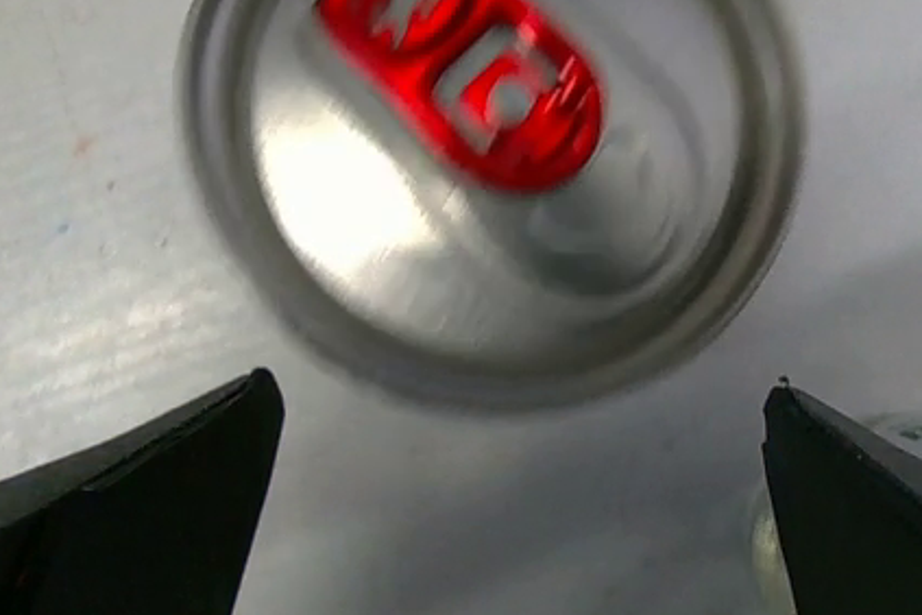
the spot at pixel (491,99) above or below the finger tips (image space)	above
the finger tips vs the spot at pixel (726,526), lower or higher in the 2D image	higher
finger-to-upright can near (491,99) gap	0.079 m
